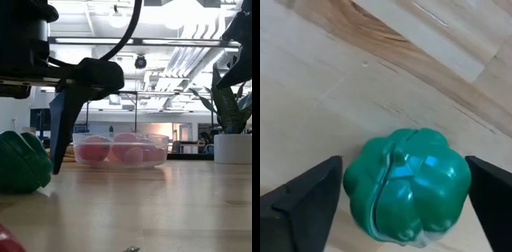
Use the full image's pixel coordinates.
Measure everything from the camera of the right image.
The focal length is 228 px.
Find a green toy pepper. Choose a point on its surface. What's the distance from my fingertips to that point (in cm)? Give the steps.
Where the fingertips would meet: at (408, 167), depth ≈ 11.0 cm
Green toy pepper: at (408, 183), depth ≈ 7.7 cm
Ahead = object depth − fingertip depth = 7.7 − 11.0 = -3.3 cm
Right of the fingertips ≈ -0.3 cm
Down from the fingertips ≈ 0.0 cm
Total distance = √(ahead² + right² + down²) = √((-3.3)² + (-0.3)² + 0.0²) = 3.3 cm
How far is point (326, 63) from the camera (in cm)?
9.3
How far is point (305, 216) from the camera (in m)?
0.067
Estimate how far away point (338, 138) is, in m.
0.108
